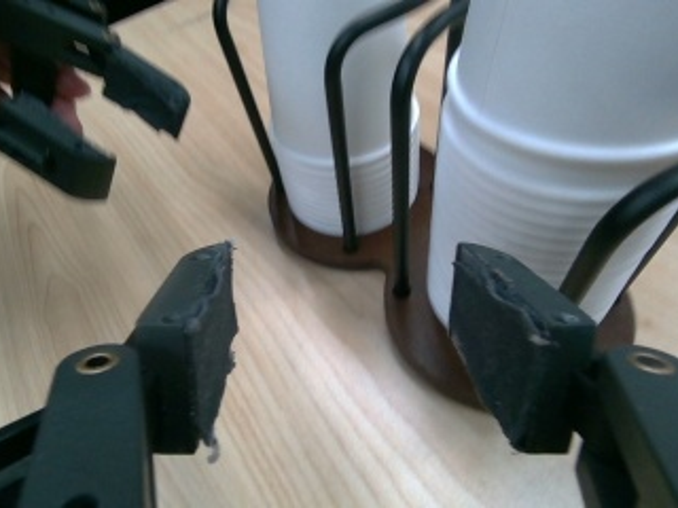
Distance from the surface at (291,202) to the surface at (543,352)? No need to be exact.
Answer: Roughly 202 millimetres
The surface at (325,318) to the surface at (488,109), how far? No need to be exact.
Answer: Roughly 136 millimetres
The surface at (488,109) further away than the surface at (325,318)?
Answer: No
